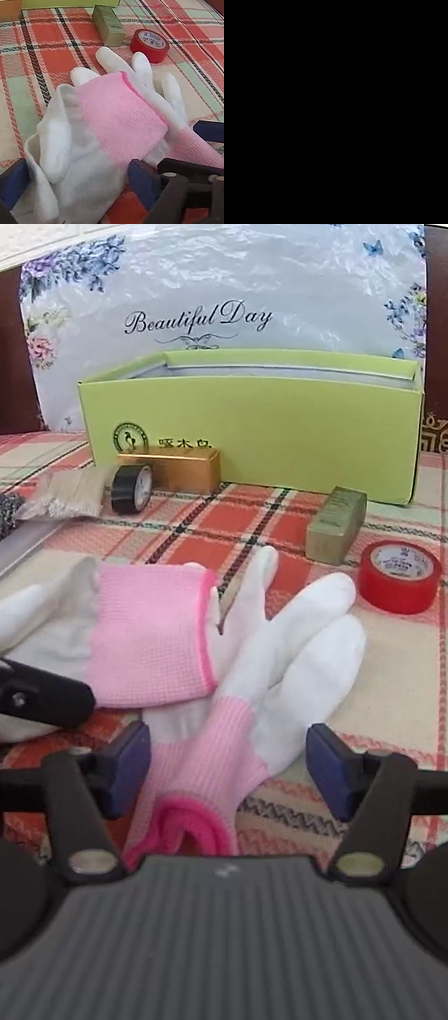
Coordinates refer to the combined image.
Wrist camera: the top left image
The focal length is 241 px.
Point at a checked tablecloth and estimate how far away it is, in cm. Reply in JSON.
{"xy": [4, 113], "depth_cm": 18.8}
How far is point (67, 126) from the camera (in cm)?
14.3
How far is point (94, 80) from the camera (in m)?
0.188
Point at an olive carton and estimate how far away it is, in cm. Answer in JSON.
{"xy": [108, 28], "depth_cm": 25.9}
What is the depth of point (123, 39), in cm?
26.9
